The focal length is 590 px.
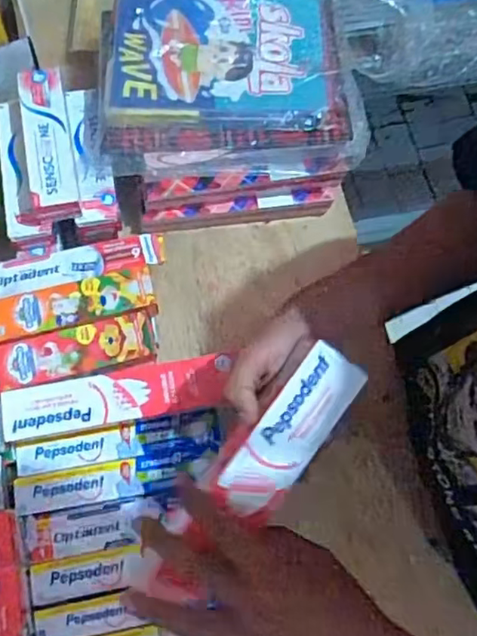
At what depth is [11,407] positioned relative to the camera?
51.3 cm

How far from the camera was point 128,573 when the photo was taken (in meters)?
0.526

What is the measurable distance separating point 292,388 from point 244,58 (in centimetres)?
34.9

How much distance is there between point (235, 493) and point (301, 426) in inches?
2.57

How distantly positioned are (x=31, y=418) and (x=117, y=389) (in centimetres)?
8.0

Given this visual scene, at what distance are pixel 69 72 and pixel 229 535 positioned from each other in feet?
1.845

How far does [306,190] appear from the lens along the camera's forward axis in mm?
633

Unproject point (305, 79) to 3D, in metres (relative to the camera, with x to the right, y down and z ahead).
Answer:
(0.063, -0.237, 0.574)

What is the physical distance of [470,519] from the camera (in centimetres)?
46.4

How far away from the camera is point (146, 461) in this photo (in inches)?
21.75

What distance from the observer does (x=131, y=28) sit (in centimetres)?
57.9

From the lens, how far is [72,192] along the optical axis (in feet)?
1.780

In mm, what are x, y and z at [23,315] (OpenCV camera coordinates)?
(-206, -4, 540)

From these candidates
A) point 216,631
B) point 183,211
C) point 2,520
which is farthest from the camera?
point 183,211

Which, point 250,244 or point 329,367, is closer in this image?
point 329,367

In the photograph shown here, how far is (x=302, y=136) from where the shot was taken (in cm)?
57.5

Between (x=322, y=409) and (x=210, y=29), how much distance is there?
0.402 meters

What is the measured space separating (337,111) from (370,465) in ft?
1.133

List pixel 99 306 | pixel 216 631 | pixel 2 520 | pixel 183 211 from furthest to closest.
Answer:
pixel 183 211 → pixel 99 306 → pixel 2 520 → pixel 216 631

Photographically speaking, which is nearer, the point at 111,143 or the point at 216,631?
the point at 216,631

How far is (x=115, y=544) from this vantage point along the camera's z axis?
0.529 meters

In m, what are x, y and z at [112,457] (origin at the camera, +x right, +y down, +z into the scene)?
(-0.120, 0.128, 0.550)
